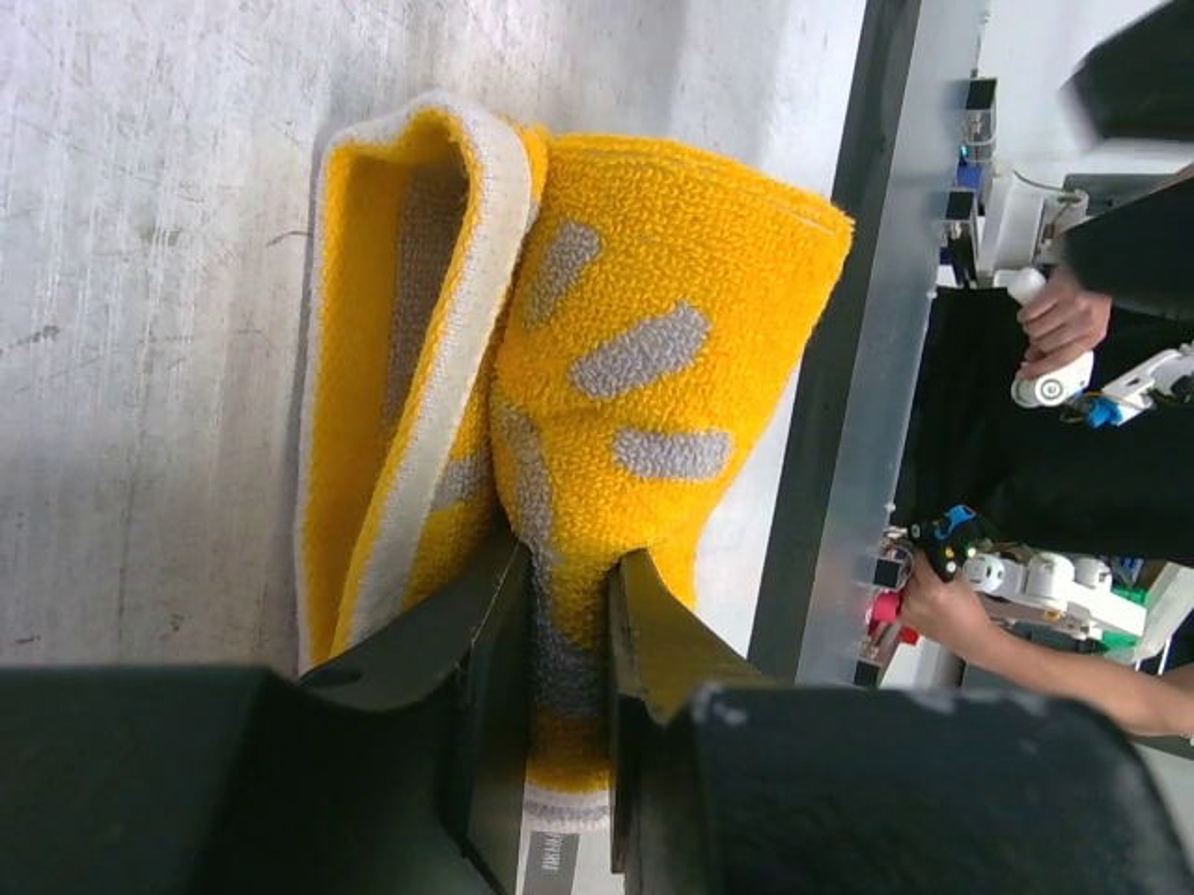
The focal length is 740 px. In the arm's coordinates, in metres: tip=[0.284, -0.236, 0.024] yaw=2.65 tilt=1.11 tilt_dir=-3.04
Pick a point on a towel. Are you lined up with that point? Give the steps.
Towel: at (562, 327)
Going straight down, the gripper lands at: (568, 540)
Gap right in the picture ~ -0.017 m
Gap up in the picture ~ 0.047 m
Picture right, in the arm's axes = (cos(yaw), sin(yaw)) = (cos(2.65), sin(2.65)) = (-0.882, 0.472)
Picture up, in the arm's axes = (-sin(yaw), cos(yaw)) = (-0.472, -0.882)
Move = gap right * picture right + gap up * picture up = -0.017 * (-0.882, 0.472) + 0.047 * (-0.472, -0.882) = (-0.007, -0.049) m
Target = tip + move = (0.284, -0.236) + (-0.007, -0.049) = (0.277, -0.285) m
Distance to move = sqrt((-0.007)**2 + (-0.049)**2) = 0.049 m
Lined up (within 0.02 m)? 0.049 >= 0.02, so no
